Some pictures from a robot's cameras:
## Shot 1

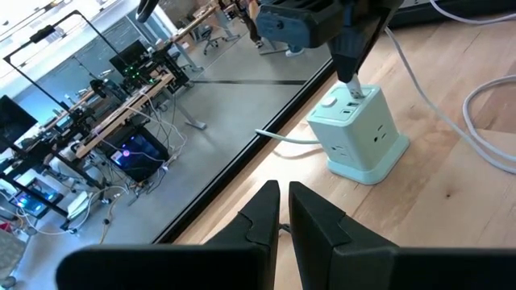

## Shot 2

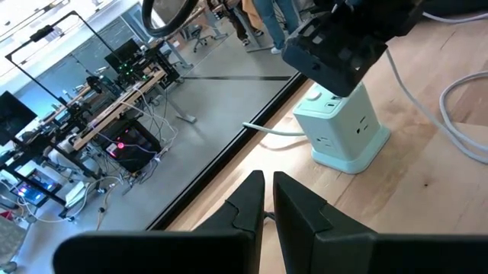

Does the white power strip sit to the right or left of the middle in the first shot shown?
right
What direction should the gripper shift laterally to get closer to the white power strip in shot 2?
right
